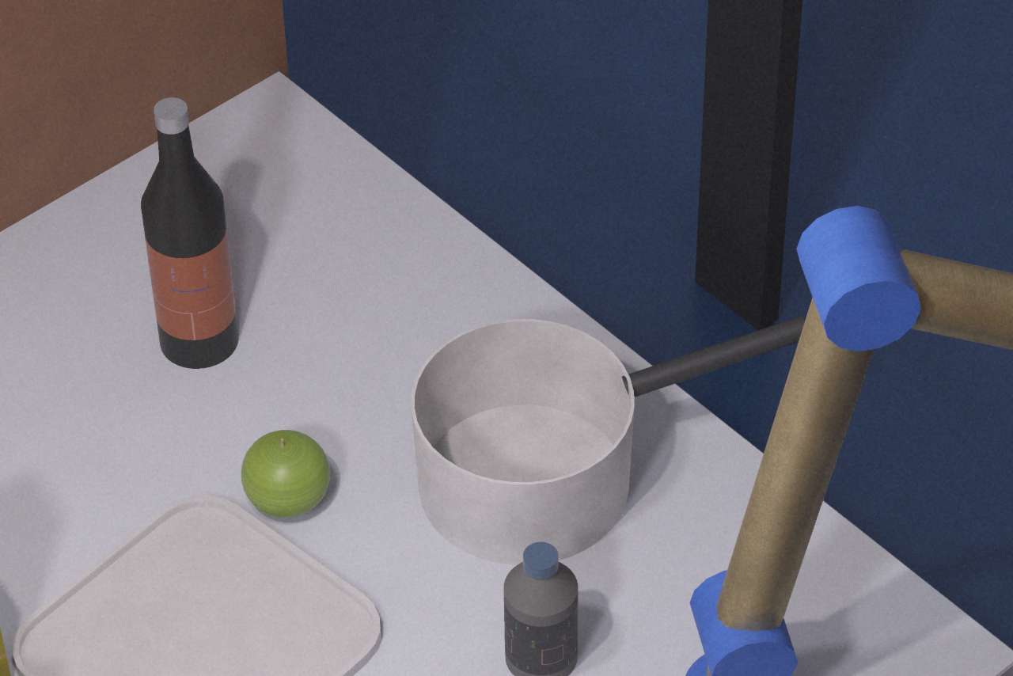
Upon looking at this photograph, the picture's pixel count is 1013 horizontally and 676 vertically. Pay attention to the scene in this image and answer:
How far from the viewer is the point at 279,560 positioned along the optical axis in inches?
108.07

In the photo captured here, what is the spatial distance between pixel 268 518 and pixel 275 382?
0.167m

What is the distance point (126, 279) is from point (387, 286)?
257mm

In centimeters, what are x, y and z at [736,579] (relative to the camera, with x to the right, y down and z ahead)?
(18.7, 19.7, 247.6)

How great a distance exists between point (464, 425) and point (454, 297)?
17.1cm

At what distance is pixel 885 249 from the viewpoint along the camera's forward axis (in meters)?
2.233

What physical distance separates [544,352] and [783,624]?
416 mm

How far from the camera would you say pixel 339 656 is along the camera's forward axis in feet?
8.759

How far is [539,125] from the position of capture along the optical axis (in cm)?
443.2

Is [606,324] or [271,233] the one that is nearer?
[271,233]

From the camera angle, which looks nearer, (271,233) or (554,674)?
(554,674)

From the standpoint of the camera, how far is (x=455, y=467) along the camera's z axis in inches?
105.12

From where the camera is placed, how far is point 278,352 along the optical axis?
9.595ft

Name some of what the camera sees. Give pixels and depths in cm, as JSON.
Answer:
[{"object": "pot", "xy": [539, 431], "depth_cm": 284.6}, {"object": "tray", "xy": [201, 605], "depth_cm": 271.0}]

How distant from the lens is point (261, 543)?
2759 millimetres

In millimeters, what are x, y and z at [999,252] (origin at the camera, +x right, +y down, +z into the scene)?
(686, -118, 4242)

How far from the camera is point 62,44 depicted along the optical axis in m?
2.953

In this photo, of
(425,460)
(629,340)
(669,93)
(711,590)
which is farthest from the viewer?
(669,93)
